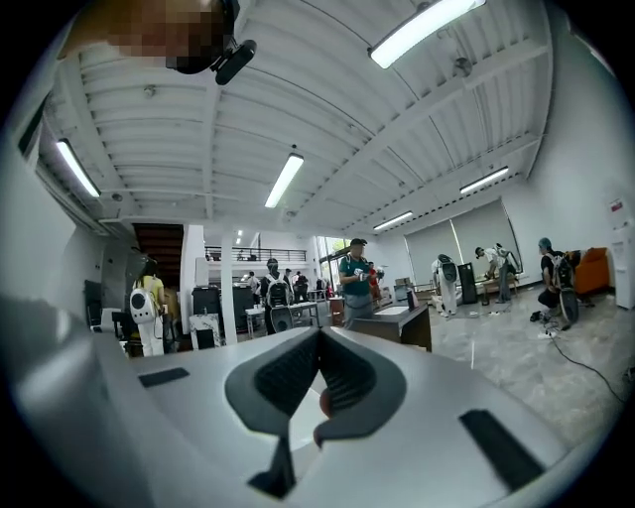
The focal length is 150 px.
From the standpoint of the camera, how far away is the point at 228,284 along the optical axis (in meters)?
2.759

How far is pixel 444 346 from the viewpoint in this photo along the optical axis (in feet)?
5.163

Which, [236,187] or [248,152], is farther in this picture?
[236,187]

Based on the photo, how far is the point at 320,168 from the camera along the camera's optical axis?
225.2cm

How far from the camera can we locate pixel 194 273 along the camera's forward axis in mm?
3417

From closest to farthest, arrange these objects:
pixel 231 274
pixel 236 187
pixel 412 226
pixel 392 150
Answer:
pixel 392 150 → pixel 236 187 → pixel 231 274 → pixel 412 226

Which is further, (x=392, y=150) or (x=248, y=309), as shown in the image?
(x=248, y=309)

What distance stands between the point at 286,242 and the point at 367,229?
3126mm

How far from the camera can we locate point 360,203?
11.676ft

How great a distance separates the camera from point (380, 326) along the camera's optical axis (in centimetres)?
118.4

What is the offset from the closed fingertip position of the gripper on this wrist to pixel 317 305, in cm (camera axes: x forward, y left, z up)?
(343.5, 11.6, -119.4)

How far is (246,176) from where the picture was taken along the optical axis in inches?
83.95

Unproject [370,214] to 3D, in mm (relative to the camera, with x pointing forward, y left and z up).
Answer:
(4199, -1419, 1147)

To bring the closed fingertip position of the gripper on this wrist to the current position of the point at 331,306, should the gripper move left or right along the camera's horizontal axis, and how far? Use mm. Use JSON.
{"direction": "right", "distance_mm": 292}

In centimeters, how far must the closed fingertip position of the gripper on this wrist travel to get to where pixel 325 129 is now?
218.3

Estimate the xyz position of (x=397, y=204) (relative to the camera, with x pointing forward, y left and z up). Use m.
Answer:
(3.590, -1.972, 1.288)

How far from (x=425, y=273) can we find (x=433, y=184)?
122.45 inches

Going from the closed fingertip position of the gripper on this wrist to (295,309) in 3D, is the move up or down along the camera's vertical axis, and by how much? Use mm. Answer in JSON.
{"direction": "down", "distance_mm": 1207}

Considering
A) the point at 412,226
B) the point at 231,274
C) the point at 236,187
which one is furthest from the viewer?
the point at 412,226

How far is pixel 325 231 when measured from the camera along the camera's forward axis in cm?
467.8

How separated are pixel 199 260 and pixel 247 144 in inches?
144.32

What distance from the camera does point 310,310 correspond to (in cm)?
380.2

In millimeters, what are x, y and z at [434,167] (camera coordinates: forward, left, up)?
(2302, -2206, 1713)

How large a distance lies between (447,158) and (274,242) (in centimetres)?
564.6

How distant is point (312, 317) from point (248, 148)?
12.443ft

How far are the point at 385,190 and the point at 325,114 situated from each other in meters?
2.188

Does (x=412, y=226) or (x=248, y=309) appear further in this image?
(x=412, y=226)
